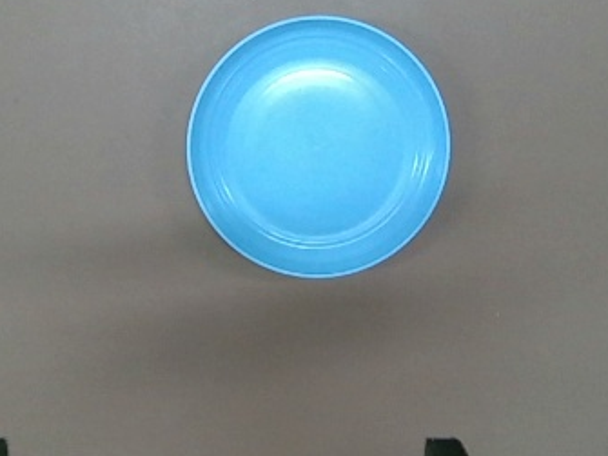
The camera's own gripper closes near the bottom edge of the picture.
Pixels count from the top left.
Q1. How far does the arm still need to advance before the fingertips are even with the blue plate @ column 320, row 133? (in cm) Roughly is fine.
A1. approx. 39 centimeters

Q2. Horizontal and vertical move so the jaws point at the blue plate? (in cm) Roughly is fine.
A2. right: 5 centimeters / up: 7 centimeters

